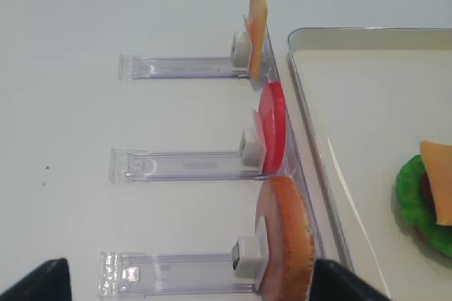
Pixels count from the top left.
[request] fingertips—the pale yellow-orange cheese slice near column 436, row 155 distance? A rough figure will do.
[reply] 12in
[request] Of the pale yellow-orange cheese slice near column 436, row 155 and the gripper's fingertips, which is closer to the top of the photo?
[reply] The pale yellow-orange cheese slice near column 436, row 155
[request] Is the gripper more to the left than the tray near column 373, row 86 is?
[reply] Yes
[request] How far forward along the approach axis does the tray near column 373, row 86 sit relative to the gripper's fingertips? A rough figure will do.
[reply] 15in
